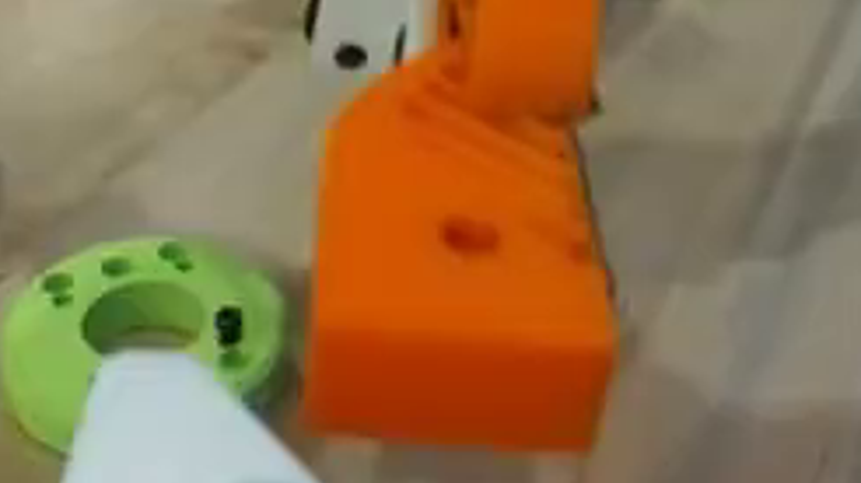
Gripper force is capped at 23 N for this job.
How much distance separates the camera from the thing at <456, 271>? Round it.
6in

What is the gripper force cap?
The gripper force is capped at 23 N.

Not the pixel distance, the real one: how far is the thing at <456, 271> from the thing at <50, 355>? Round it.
10in

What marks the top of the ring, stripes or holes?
Holes

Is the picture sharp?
No, it looks soft and blurry.

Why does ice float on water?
Ice floats because it is less dense than liquid water.

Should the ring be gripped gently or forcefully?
Gently

